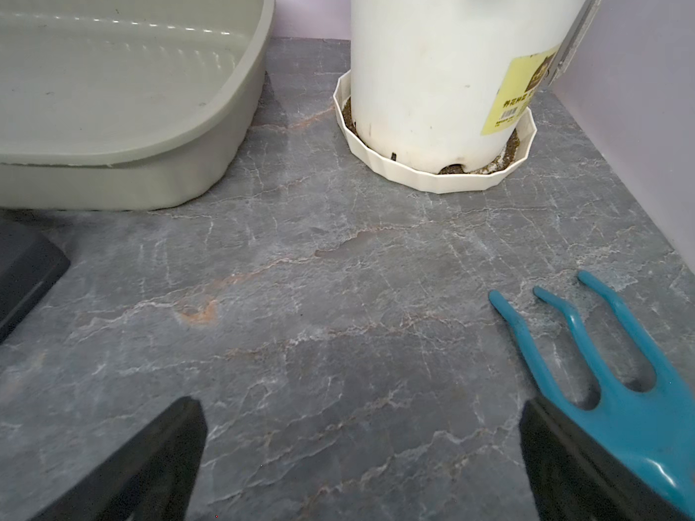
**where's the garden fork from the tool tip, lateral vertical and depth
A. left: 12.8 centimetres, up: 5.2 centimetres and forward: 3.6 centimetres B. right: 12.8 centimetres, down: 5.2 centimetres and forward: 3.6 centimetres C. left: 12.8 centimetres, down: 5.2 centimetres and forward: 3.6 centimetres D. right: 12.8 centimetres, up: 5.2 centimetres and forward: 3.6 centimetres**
B

